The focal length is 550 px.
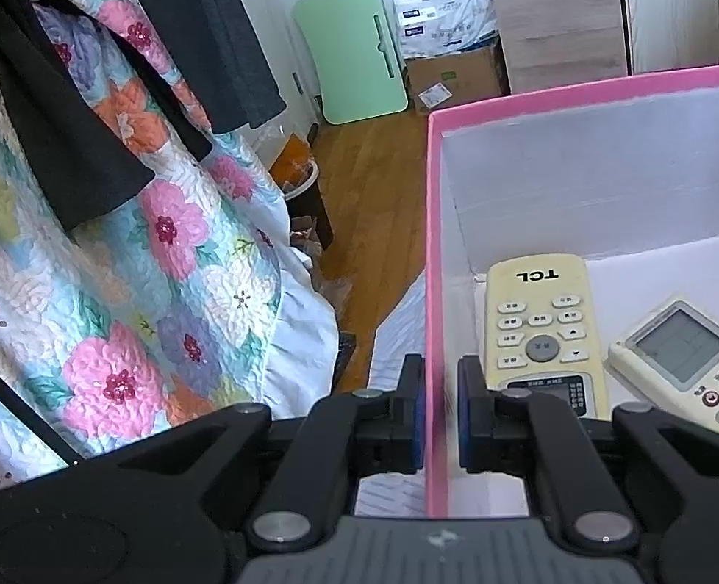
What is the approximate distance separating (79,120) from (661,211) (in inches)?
28.21

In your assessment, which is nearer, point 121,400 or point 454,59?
point 121,400

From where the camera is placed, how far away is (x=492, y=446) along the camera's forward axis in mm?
92

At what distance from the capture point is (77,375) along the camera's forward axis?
0.606 meters

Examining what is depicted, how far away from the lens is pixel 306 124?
2.296 meters

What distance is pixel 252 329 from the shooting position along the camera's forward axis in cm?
99.6

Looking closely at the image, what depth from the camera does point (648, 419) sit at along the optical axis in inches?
3.12

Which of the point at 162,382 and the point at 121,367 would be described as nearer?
the point at 121,367

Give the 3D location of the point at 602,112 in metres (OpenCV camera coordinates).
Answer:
(0.114, -0.085, 0.233)

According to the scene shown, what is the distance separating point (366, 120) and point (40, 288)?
1.942 m

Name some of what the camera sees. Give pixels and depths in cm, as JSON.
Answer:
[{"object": "pink box", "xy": [578, 94], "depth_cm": 23.0}]

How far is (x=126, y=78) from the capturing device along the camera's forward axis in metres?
0.795

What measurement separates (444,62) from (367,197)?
63.9 centimetres

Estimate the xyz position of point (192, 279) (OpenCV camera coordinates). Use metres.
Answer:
(-0.291, -0.018, 0.930)

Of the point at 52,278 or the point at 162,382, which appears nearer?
the point at 52,278

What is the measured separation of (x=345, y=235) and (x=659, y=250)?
1.458 m

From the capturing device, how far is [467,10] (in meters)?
1.822

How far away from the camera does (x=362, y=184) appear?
192.1 cm
